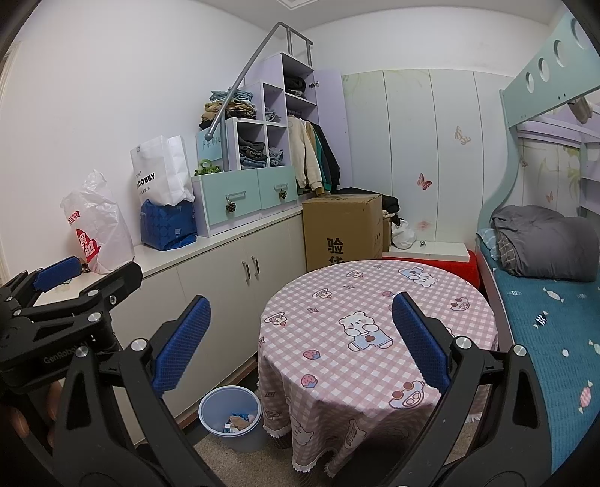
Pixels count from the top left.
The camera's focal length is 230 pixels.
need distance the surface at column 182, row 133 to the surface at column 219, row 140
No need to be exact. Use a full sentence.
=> The estimated distance from the surface at column 219, row 140 to the surface at column 182, row 133 is 294mm.
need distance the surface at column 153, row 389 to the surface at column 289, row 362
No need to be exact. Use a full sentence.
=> The estimated distance from the surface at column 289, row 362 to the surface at column 153, row 389 is 379mm.
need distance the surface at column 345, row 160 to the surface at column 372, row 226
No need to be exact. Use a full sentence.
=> The estimated distance from the surface at column 372, row 226 to the surface at column 345, row 160 is 819mm.
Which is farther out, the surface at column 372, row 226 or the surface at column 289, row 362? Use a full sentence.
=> As for the surface at column 372, row 226 and the surface at column 289, row 362, the farther away is the surface at column 372, row 226.
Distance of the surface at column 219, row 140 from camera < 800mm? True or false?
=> false
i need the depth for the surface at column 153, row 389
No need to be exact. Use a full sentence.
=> Seen from the camera, the surface at column 153, row 389 lies at a depth of 48mm.
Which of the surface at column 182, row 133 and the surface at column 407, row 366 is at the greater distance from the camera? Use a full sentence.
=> Of the surface at column 182, row 133 and the surface at column 407, row 366, the more distant from the viewpoint is the surface at column 182, row 133.
